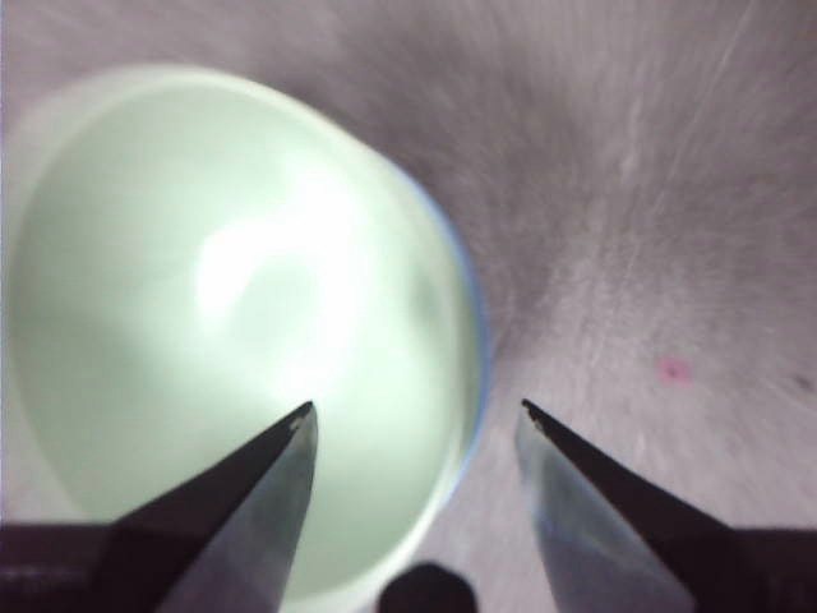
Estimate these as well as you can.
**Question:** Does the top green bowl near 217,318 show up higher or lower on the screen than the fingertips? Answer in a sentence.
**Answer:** In the photo, the top green bowl near 217,318 appears higher than the fingertips.

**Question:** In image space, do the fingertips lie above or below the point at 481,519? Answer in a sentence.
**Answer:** The fingertips appear above the point at 481,519 in the photo.

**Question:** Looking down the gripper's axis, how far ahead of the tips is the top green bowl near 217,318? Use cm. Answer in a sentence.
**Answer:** Counting only the direction the gripper points, the top green bowl near 217,318 is ahead of the jaw tips by 8.4 cm.

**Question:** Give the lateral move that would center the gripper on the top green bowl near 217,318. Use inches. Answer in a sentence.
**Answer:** The horizontal offset in the image from the tool tip to the top green bowl near 217,318 is 2.9 in left.

